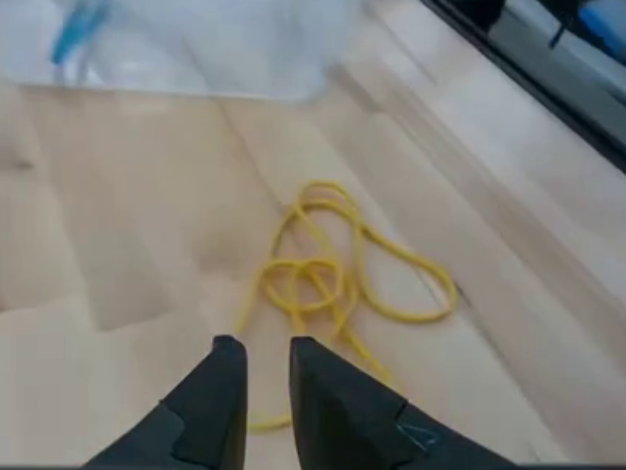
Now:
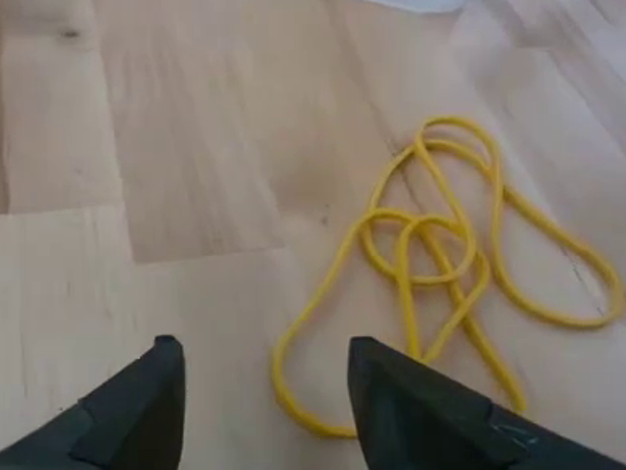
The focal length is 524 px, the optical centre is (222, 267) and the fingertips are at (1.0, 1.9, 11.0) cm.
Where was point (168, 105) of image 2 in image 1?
[107, 209]
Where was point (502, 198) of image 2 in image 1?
[362, 235]
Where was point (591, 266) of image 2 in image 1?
[431, 274]
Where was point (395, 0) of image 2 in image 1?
[270, 94]
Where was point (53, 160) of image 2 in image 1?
[28, 265]
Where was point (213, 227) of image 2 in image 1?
[154, 295]
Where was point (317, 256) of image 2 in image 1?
[232, 304]
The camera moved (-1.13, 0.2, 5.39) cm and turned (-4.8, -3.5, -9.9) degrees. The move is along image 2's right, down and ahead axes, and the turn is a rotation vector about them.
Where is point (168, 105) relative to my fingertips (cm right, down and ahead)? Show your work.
Same point in image 1: (107, 209)
Lens distortion: small
With the camera's turn undone = (107, 209) rotated by (4.8, 3.5, 9.9) degrees = (154, 149)
Shift in y = 149 - 105 = 44 px
Pixels from centre = 149 - 267 = -118 px
Depth = (focal length * move down - pixels from centre * move ahead) / shift = (524 * 0.2 - (-118) * 5.39) / 44 = (104.8 - (-636.02)) / 44 = 740.82 / 44 = 16.8 cm
Right of the camera = (x - centre x) * depth / focal length = (168 - 222) * 16.8 / 524 = -1.7 cm
Down from the camera = (y - centre y) * depth / focal length = (105 - 267) * 16.8 / 524 = -5.2 cm
Offset = (right, down, depth) - fingertips = (-1.7, -5.2, 16.8) - (1.0, 1.9, 11.0) = (-2.7, -7.1, 5.8) cm
If I closed now, would that point be between the fingertips? no
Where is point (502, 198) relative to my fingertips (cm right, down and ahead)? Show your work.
Same point in image 1: (362, 235)
Lens distortion: small
With the camera's turn undone = (362, 235) rotated by (4.8, 3.5, 9.9) degrees = (405, 218)
Shift in x = 405 - 502 = -97 px
Pixels from centre = 405 - 222 = 183 px
Depth = (focal length * move right - pixels from centre * move ahead) / shift = (524 * (-1.13) - 183 * 5.39) / (-97) = (-592.12 - 986.37) / (-97) = -1578.49 / (-97) = 16.3 cm
Right of the camera = (x - centre x) * depth / focal length = (502 - 222) * 16.3 / 524 = 8.7 cm
Down from the camera = (y - centre y) * depth / focal length = (198 - 267) * 16.3 / 524 = -2.1 cm
Offset = (right, down, depth) - fingertips = (8.7, -2.1, 16.3) - (1.0, 1.9, 11.0) = (7.7, -4.0, 5.3) cm
If I closed now, would that point be between the fingertips? no
